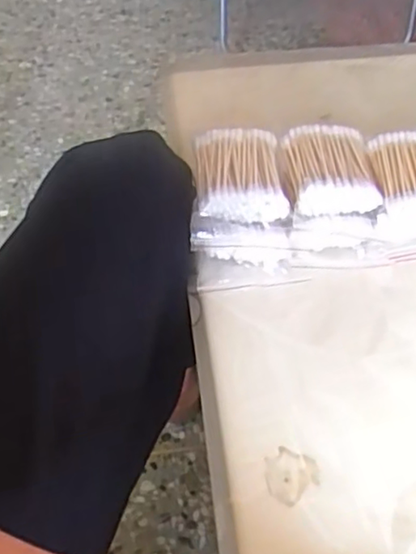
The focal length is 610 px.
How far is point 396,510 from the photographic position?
0.357 metres

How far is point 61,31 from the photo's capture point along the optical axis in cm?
134.6

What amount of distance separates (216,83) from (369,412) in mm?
346

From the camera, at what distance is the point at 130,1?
1.402 meters

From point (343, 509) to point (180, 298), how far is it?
0.548 feet

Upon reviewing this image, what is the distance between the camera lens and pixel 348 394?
39.4 cm

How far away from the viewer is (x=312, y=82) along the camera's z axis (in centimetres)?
57.3

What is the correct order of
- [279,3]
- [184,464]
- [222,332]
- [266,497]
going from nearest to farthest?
1. [266,497]
2. [222,332]
3. [184,464]
4. [279,3]

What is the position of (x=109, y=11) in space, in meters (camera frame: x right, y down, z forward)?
(-0.233, -0.629, 1.404)

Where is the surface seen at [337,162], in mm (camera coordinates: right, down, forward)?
(93, -83, 442)

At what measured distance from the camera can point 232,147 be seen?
43.0 centimetres

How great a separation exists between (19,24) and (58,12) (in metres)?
0.099

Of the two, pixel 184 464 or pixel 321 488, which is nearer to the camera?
pixel 321 488

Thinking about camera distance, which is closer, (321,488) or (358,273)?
(321,488)

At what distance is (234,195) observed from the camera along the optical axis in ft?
1.330

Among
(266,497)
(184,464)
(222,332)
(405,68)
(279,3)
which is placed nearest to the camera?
(266,497)

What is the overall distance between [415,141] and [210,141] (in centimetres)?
15.0

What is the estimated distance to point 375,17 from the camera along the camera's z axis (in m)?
1.310

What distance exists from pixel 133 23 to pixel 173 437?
3.138 ft

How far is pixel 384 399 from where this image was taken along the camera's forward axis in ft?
1.285

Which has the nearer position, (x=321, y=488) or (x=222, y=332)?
(x=321, y=488)

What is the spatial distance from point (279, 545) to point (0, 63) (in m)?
1.178

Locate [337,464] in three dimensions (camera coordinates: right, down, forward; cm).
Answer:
(7.6, 10.9, 37.2)
